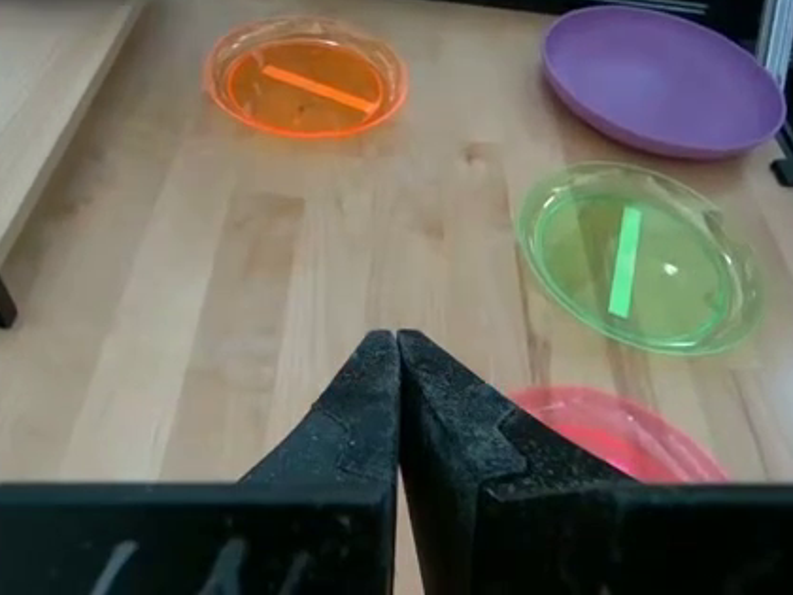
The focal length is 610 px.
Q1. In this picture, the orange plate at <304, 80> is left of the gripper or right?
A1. left

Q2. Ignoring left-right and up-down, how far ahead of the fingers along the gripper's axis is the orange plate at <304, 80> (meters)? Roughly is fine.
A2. around 0.42 m

